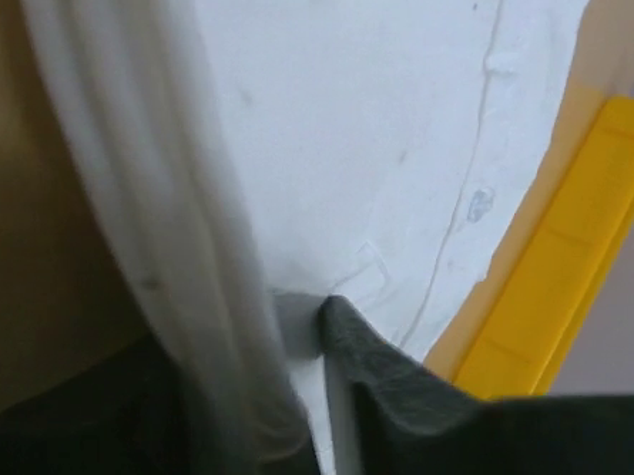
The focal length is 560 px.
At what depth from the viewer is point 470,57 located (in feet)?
0.573

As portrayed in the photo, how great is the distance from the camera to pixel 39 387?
0.120 metres

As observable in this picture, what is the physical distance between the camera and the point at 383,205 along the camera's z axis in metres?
0.163

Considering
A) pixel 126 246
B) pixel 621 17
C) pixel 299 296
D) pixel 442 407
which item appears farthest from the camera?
pixel 621 17

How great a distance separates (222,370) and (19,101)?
5.8 centimetres

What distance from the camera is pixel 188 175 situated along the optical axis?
0.294ft

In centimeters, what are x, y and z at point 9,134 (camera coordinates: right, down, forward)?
(-5.3, -1.8, 9.3)

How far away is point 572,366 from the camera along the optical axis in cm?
77.2

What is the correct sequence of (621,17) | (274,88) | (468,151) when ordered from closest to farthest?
(274,88), (468,151), (621,17)

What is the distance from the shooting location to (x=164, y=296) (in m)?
0.096

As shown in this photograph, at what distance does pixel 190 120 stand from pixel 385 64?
2.87 inches

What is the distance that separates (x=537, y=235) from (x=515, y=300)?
72 mm

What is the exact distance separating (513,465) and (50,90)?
0.085 m

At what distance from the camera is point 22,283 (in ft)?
0.349

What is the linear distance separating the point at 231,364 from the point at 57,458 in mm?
53

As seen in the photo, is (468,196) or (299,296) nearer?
(299,296)

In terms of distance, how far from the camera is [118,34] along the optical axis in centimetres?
8.2

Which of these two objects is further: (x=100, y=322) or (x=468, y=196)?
(x=468, y=196)

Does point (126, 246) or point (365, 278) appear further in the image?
point (365, 278)

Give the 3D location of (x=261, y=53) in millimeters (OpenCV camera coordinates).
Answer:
(-11, -37, 113)

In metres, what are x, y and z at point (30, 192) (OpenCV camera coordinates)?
(-0.053, -0.008, 0.101)

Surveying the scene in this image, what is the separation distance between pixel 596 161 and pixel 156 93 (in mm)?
559

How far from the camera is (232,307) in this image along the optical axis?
0.317 feet
